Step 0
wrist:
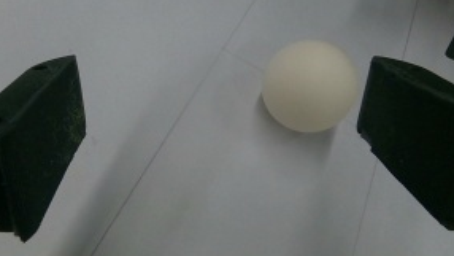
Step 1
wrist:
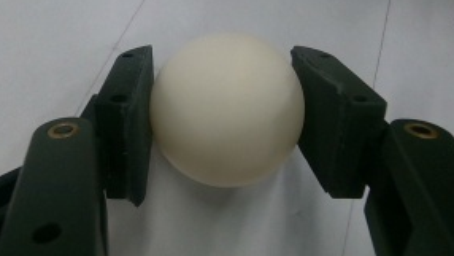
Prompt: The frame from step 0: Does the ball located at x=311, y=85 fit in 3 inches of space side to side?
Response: Yes.

